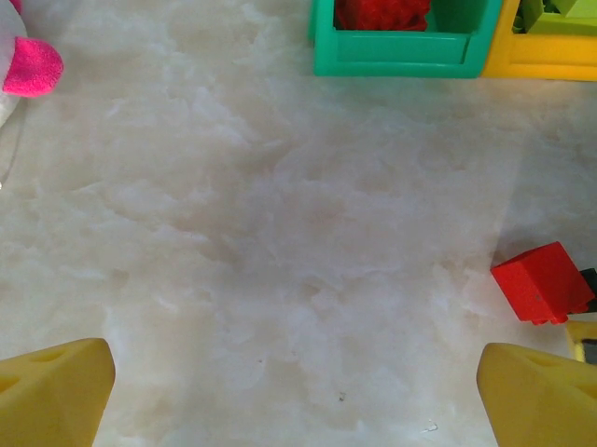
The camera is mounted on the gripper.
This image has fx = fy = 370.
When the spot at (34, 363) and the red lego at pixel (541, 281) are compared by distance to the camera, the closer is the spot at (34, 363).
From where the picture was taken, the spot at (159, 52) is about 28.3 centimeters away.
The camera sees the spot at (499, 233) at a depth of 25.9 centimeters.
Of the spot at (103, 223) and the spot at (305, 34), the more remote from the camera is the spot at (305, 34).
